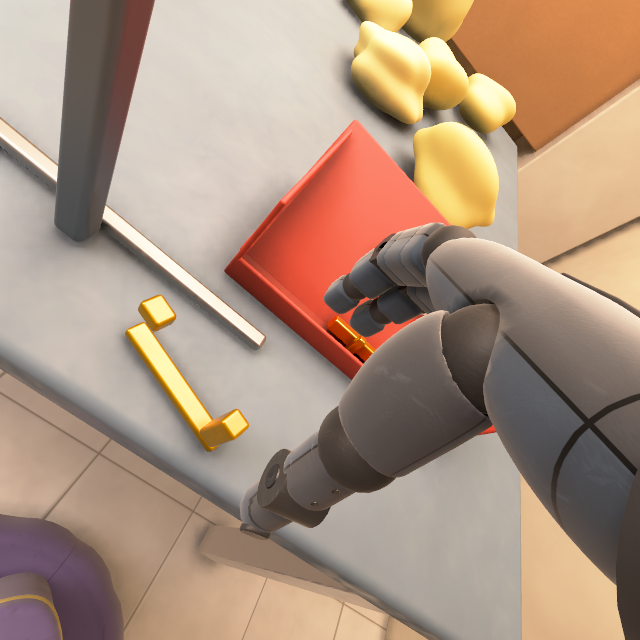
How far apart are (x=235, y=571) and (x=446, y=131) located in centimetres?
119.5

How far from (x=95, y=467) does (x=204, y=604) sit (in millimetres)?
461

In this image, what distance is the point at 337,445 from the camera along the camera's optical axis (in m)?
0.09

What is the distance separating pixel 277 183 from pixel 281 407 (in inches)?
10.80

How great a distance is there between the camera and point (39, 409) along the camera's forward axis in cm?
88.0

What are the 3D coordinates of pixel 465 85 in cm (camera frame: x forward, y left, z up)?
(78.8, -32.7, 52.6)

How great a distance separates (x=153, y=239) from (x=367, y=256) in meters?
0.23

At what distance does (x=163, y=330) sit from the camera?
11.04 inches

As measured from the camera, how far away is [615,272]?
1.46 m

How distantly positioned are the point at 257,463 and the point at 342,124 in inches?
21.67

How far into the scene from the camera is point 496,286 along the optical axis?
7.3 centimetres

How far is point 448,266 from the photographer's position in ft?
0.30

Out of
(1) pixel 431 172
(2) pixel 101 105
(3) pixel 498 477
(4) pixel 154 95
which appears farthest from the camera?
(1) pixel 431 172

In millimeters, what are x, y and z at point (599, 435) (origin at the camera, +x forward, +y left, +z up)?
(44, -35, -15)

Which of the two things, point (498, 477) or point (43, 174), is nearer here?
point (43, 174)

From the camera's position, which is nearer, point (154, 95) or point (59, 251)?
point (59, 251)

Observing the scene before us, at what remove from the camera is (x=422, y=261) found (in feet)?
0.38

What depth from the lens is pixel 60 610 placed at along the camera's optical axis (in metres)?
0.63

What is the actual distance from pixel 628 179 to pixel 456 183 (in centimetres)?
141.4

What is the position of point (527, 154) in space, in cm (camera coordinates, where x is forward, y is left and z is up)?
(162.4, -96.0, 76.5)

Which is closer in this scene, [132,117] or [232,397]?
[232,397]

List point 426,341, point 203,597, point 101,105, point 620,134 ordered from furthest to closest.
point 620,134 → point 203,597 → point 101,105 → point 426,341

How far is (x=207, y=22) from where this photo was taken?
0.48 m
